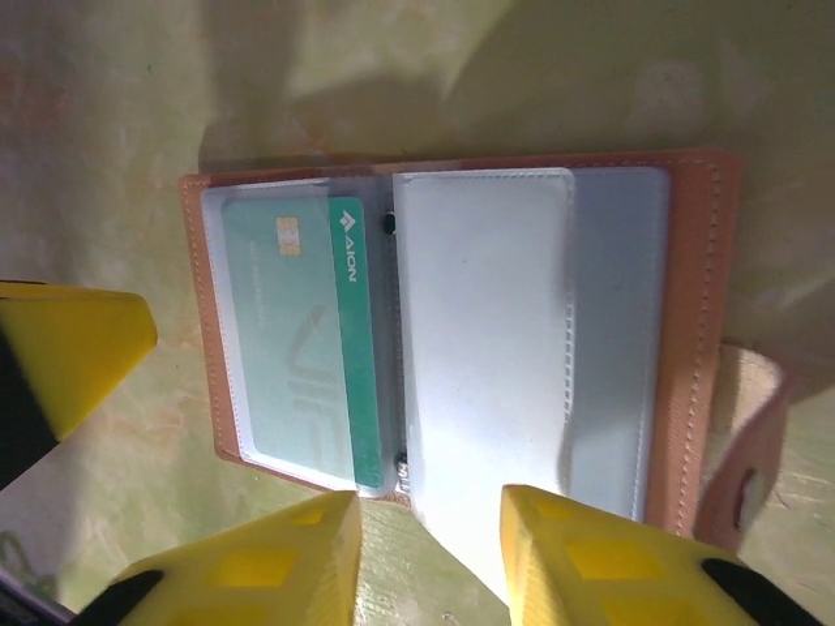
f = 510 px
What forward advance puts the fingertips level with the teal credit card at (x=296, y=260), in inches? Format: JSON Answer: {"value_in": 2.7}
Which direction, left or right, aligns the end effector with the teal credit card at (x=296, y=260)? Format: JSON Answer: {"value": "left"}
